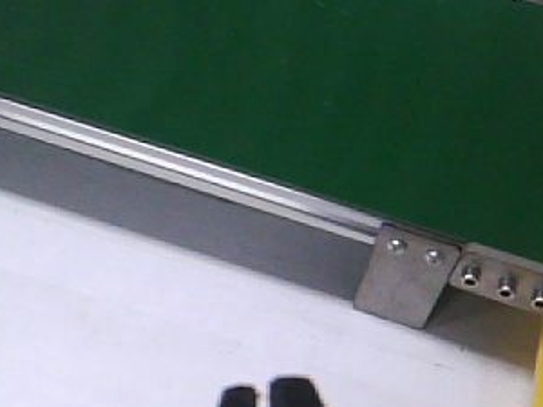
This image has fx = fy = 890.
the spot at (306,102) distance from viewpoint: 38.4 centimetres
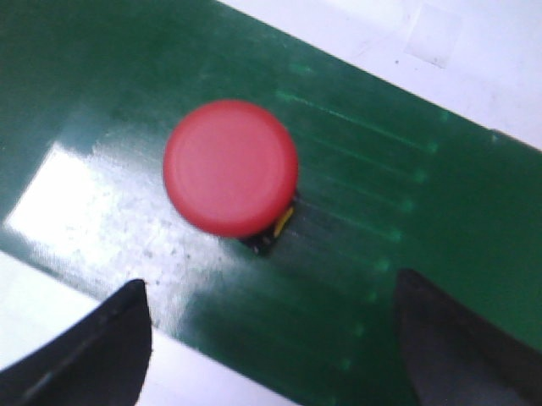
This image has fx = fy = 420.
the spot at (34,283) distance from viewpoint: 24.6 centimetres
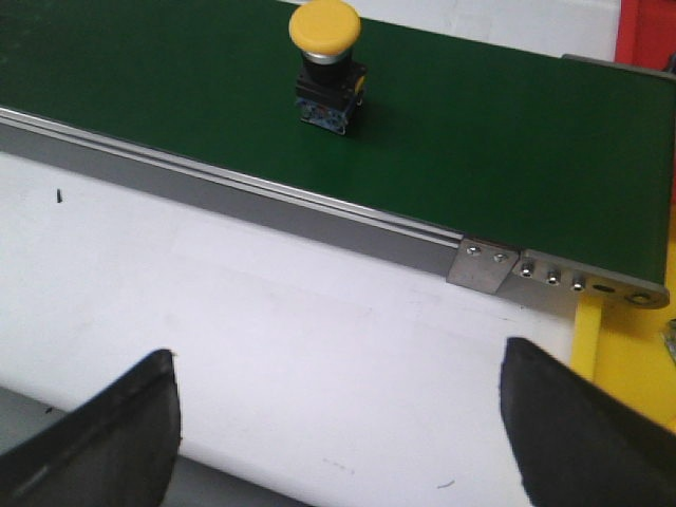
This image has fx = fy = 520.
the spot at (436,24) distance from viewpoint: 46.6 centimetres
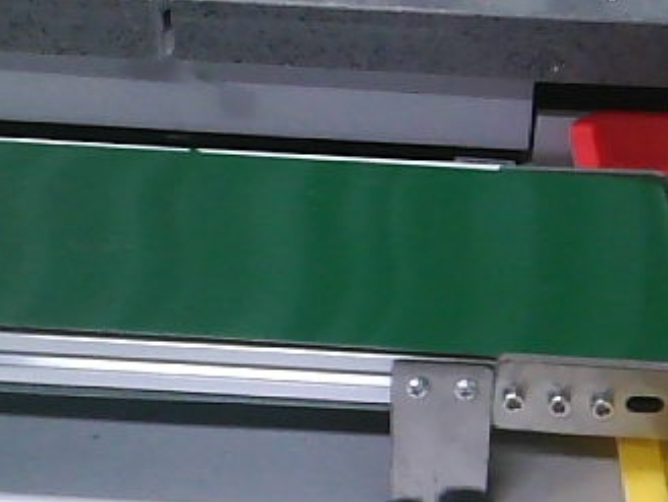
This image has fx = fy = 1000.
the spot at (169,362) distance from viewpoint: 33.5 centimetres
